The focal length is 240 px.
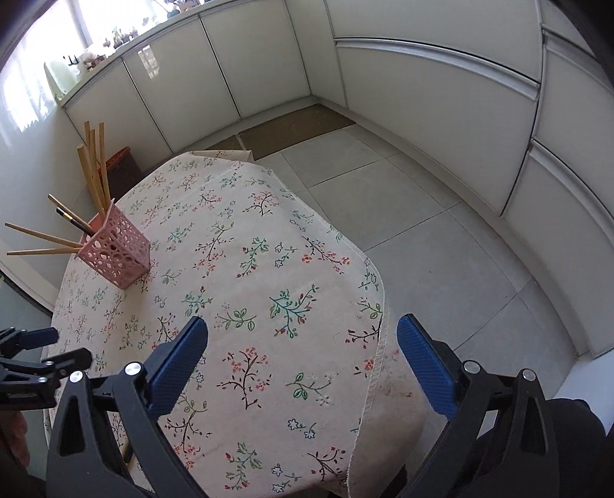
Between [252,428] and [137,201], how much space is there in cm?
49.6

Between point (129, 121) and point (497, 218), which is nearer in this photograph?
point (497, 218)

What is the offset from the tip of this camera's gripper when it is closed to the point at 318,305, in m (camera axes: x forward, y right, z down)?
(0.075, 0.013, 0.010)

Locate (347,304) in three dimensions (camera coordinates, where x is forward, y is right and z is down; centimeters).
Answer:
(20.1, 3.9, 4.5)

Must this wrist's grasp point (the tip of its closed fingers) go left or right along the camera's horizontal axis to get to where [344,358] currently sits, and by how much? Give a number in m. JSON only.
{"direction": "right", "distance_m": 0.031}

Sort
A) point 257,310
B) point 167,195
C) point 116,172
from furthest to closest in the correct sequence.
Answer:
1. point 116,172
2. point 167,195
3. point 257,310

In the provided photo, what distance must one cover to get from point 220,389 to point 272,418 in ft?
0.183

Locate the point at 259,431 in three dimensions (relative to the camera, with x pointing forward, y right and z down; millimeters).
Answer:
(149, -35, 145)

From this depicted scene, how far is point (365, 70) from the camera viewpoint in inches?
22.79

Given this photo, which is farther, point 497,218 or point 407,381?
point 497,218

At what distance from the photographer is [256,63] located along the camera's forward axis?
0.851 meters

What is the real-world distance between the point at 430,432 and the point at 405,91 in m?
0.788

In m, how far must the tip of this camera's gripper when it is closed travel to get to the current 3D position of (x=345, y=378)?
0.076

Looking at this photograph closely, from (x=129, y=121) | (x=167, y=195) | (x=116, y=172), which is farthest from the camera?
(x=129, y=121)

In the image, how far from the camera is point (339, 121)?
3.147 ft

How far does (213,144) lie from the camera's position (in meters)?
1.122

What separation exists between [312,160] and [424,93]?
0.467m

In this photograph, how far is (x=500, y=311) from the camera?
36.3 cm

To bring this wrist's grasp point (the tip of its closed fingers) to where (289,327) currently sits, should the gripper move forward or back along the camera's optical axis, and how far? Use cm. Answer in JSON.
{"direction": "forward", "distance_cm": 7.1}

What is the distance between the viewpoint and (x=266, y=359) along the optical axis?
0.187 meters

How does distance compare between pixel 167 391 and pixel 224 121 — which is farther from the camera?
pixel 224 121

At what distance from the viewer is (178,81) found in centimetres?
77.1

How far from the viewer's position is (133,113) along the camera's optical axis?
2.527 feet

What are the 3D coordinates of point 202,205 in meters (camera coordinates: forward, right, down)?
(0.346, -0.159, -0.076)

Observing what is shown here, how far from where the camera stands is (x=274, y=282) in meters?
0.231

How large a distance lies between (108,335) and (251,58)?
1.203 metres

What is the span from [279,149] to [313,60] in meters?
0.486
